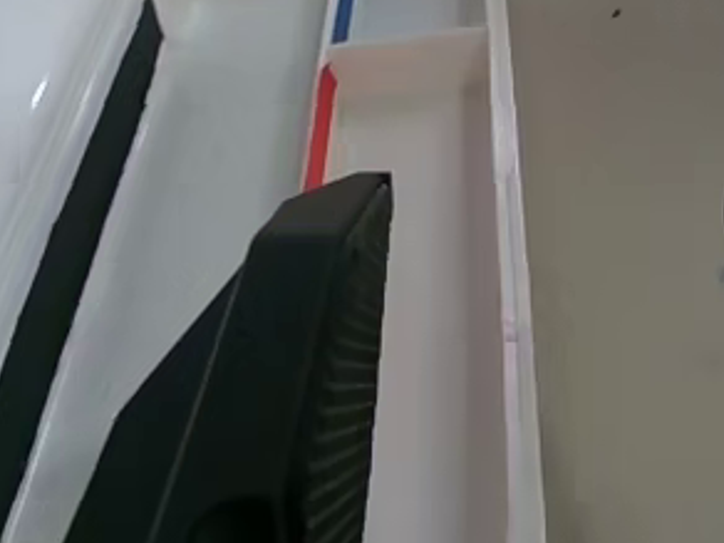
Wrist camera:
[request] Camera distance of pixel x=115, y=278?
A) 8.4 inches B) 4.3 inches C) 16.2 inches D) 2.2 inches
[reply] A
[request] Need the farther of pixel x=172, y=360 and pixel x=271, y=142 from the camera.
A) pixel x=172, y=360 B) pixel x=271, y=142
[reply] B
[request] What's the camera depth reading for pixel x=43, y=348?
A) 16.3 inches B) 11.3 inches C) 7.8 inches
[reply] C
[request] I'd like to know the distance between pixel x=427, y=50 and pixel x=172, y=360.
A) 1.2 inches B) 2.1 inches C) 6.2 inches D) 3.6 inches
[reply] C
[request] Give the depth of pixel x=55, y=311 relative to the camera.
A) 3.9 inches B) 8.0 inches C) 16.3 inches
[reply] B
